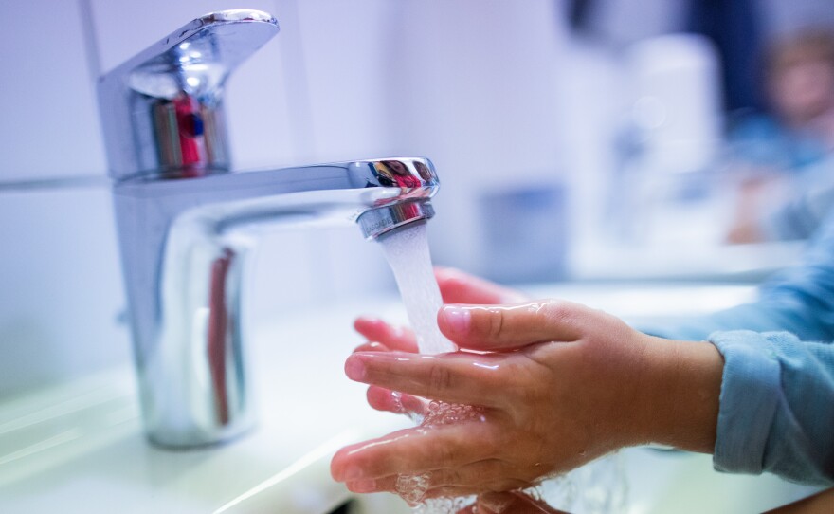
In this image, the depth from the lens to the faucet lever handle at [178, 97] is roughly 29 cm.
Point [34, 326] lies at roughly 34 cm from the camera.
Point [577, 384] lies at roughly 26 cm from the camera.
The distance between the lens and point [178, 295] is 30 cm.
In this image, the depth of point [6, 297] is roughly 32 cm.
